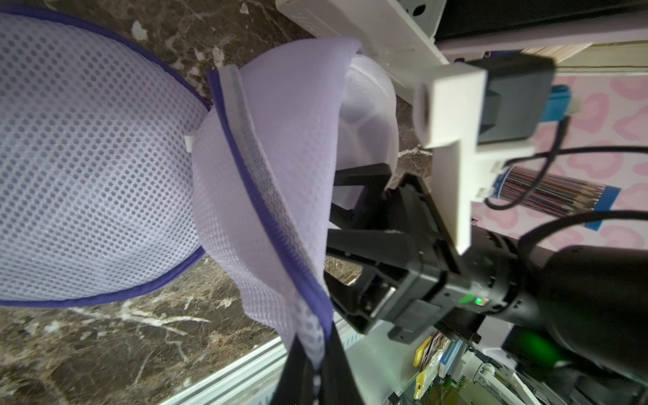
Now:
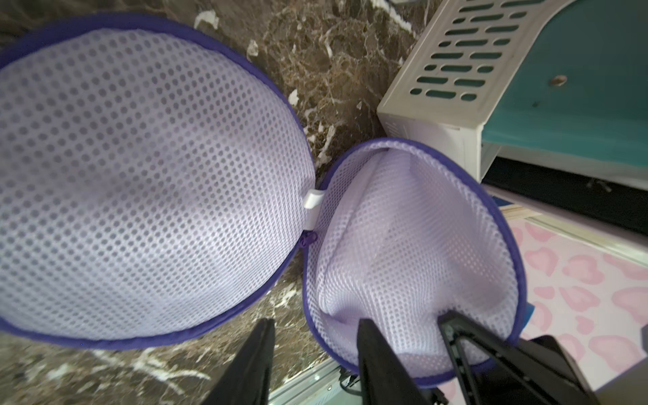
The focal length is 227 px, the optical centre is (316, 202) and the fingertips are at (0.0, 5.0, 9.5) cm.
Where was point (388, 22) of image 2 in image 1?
out of view
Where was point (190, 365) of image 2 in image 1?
[179, 312]
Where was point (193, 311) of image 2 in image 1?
[140, 266]
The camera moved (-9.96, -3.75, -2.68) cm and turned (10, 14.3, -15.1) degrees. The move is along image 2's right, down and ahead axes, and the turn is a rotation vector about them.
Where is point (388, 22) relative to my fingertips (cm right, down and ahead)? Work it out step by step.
In image 1: out of view, so can't triangulate
Depth: about 18.6 cm
Right of the camera: about 5.9 cm
Down from the camera: about -13.8 cm
From the fingertips = (right, down, depth) - fingertips = (5.9, -13.8, 18.6) - (0.0, 5.0, 9.5) = (5.9, -18.8, 9.1) cm
If I closed now, would that point be between the fingertips? no
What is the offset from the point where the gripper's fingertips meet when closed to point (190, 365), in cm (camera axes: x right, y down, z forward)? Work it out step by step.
In image 1: (179, 312)
Lens distortion: small
Corrected for the turn = (179, 312) rotated by (-10, -14.3, 15.1) degrees = (20, 337)
Shift in x = 20 - 190 = -170 px
Pixels from centre = 20 - 316 = -296 px
Depth = (focal length * move right - pixels from centre * move ahead) / shift = (227 * (-9.96) - (-296) * (-2.68)) / (-170) = (-2260.92 - 793.28) / (-170) = -3054.2 / (-170) = 18.0 cm
Right of the camera: about -10.1 cm
Down from the camera: about 12.2 cm
From the fingertips = (right, down, depth) - fingertips = (-10.1, 12.2, 18.0) - (0.0, 5.0, 9.5) = (-10.1, 7.2, 8.5) cm
If I closed now, would that point be between the fingertips? no
